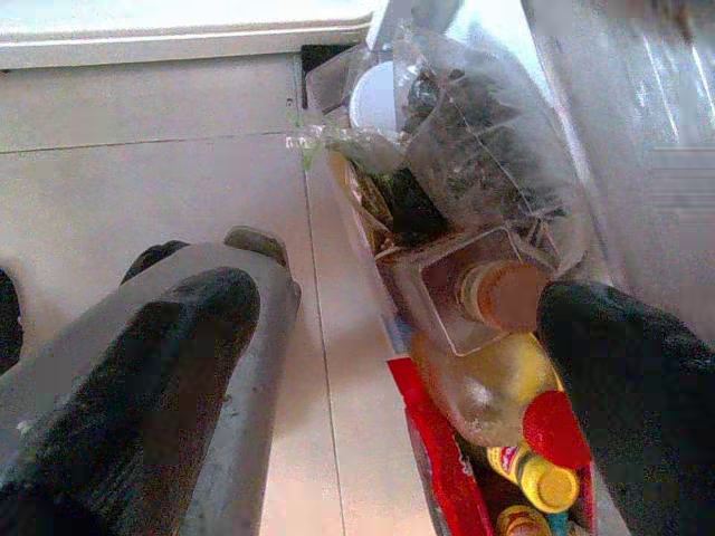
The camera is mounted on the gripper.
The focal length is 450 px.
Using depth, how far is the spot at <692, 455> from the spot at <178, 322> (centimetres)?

7.6 centimetres

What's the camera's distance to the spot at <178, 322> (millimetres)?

71 millimetres

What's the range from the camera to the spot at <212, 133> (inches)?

22.4 inches

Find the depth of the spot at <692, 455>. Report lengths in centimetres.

6.1 centimetres

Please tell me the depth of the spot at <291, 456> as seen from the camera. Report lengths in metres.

0.594 metres

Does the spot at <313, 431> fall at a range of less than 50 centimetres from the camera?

no

